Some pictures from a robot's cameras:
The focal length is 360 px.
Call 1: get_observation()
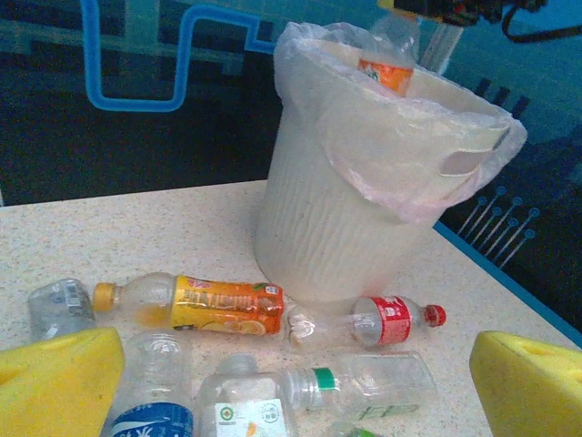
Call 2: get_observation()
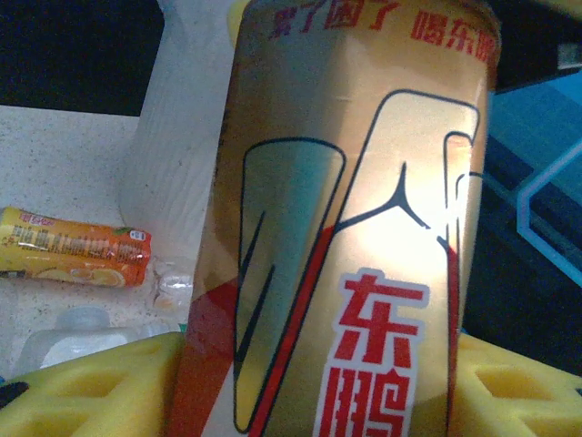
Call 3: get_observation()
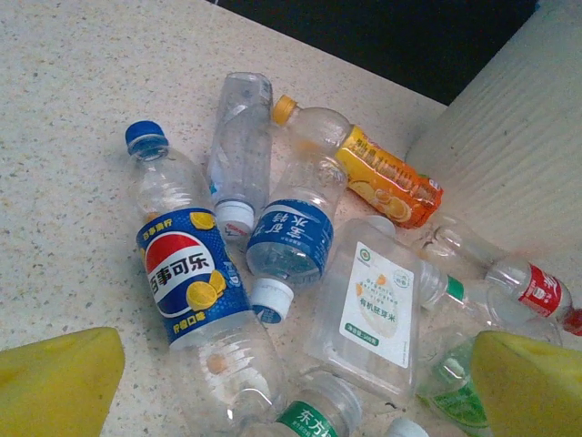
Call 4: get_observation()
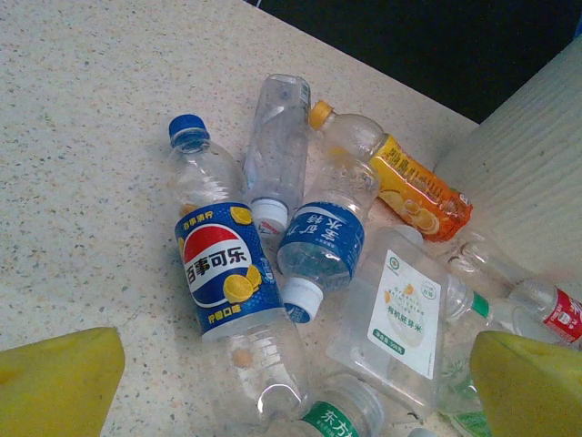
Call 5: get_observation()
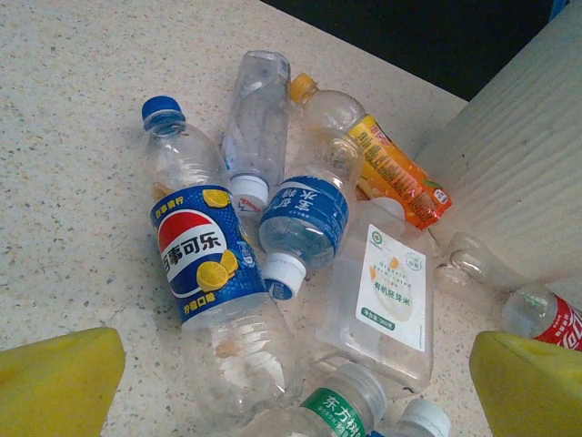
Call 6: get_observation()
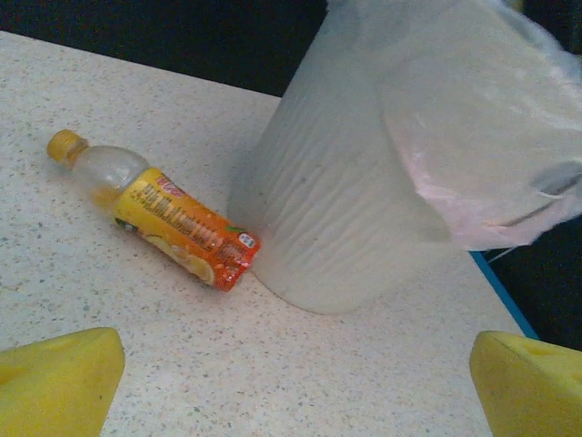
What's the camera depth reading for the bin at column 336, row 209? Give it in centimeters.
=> 28.4 centimeters
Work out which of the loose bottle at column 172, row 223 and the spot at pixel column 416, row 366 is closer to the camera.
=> The loose bottle at column 172, row 223
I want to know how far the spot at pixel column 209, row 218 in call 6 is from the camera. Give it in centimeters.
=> 31.6 centimeters
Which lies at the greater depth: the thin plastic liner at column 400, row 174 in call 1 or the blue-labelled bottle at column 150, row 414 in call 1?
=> The thin plastic liner
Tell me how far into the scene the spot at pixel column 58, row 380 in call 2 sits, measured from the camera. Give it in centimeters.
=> 6.1 centimeters
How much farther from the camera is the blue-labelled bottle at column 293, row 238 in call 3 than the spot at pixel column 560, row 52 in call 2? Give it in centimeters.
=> 16.8 centimeters
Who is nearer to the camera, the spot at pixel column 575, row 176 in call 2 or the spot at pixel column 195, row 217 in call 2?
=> The spot at pixel column 195, row 217 in call 2
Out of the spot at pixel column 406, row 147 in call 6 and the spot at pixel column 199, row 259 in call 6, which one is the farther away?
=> The spot at pixel column 199, row 259 in call 6
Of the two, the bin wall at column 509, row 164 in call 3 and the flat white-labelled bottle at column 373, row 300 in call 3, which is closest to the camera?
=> The flat white-labelled bottle
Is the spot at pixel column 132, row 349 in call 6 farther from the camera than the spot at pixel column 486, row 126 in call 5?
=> No
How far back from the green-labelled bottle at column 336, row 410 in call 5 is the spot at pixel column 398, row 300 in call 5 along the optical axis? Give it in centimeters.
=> 6.0 centimeters
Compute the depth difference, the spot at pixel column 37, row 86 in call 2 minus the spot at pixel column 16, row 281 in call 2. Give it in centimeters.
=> 16.3 centimeters
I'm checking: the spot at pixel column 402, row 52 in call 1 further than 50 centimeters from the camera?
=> No
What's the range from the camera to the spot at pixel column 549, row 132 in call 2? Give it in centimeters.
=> 58.2 centimeters
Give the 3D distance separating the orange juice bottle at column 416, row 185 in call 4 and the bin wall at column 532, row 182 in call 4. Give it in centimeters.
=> 11.8 centimeters
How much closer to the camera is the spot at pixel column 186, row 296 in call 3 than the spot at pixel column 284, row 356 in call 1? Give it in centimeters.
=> 21.3 centimeters
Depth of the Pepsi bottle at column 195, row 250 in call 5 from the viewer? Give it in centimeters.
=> 20.6 centimeters
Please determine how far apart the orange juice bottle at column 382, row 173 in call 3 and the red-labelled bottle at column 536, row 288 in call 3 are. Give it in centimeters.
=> 20.8 centimeters
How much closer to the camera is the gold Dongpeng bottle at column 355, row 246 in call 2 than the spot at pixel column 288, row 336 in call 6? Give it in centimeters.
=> 30.2 centimeters
